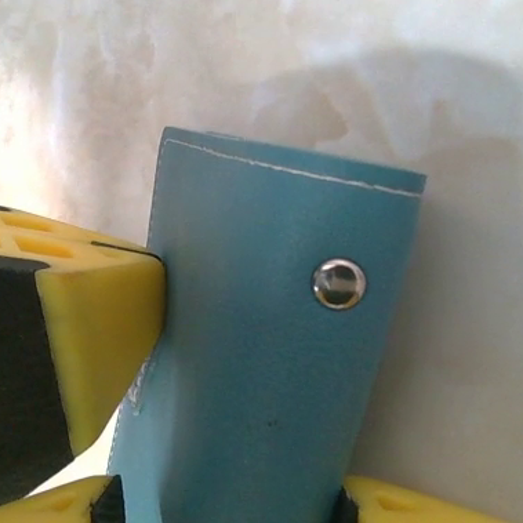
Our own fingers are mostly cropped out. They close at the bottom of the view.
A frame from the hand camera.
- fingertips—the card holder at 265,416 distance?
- Around 2.4 centimeters
